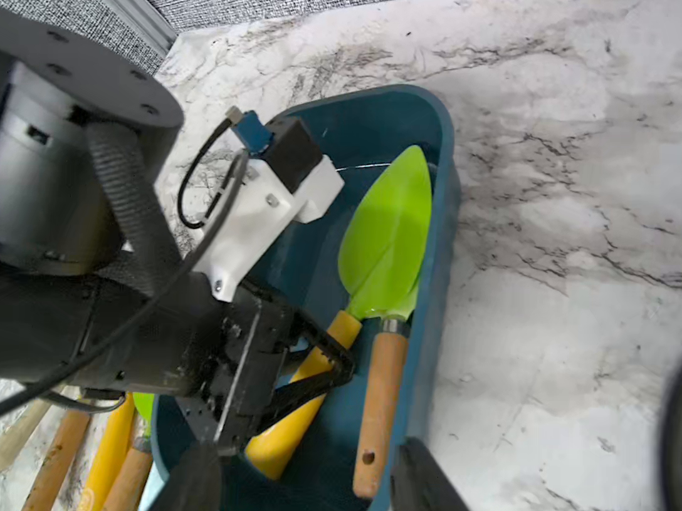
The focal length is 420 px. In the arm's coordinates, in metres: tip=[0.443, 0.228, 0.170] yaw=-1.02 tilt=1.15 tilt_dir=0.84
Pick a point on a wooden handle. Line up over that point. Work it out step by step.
Wooden handle: at (388, 356)
Where the gripper would land: (478, 507)
Offset right in the image ≈ -0.029 m
Offset up in the image ≈ 0.068 m
Image right, in the arm's axes = (cos(yaw), sin(yaw)) = (cos(-1.02), sin(-1.02)) = (0.523, -0.852)
Image up, in the arm's axes = (-sin(yaw), cos(yaw)) = (0.852, 0.523)
Move = offset right × image right + offset up × image up = -0.029 × (0.523, -0.852) + 0.068 × (0.852, 0.523) = (0.043, 0.060) m
Target = tip + move = (0.443, 0.228) + (0.043, 0.060) = (0.486, 0.288) m
Length of the move = √(0.043² + 0.060²) = 0.074 m
Lined up before moving (within 0.02 m)? 0.074 ≥ 0.02, so no
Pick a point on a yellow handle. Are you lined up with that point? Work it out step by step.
Yellow handle: at (271, 449)
Where the gripper would land: (478, 507)
Offset right in the image ≈ -0.108 m
Offset up in the image ≈ 0.028 m
Image right, in the arm's axes = (cos(yaw), sin(yaw)) = (cos(-1.02), sin(-1.02)) = (0.523, -0.852)
Image up, in the arm's axes = (-sin(yaw), cos(yaw)) = (0.852, 0.523)
Move = offset right × image right + offset up × image up = -0.108 × (0.523, -0.852) + 0.028 × (0.852, 0.523) = (-0.033, 0.107) m
Target = tip + move = (0.443, 0.228) + (-0.033, 0.107) = (0.410, 0.335) m
Length of the move = √((-0.033)² + 0.107²) = 0.112 m
Lined up (within 0.02 m)? 0.112 ≥ 0.02, so no
